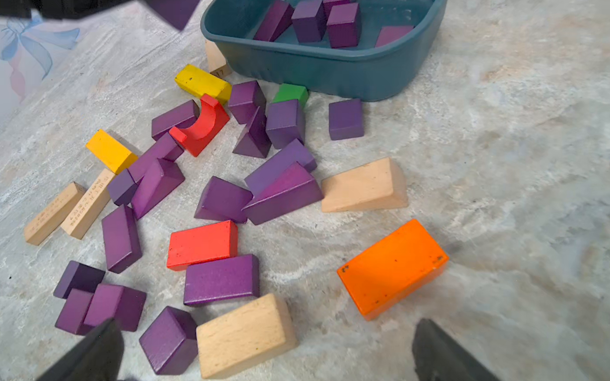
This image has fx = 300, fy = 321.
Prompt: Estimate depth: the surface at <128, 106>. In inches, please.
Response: 17.1

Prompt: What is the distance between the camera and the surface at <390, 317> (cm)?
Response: 22.8

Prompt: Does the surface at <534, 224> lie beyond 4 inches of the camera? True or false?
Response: True

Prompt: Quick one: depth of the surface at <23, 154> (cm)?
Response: 46.4

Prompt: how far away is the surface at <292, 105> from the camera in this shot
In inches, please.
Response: 11.5

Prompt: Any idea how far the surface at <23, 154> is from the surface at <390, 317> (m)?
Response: 0.616

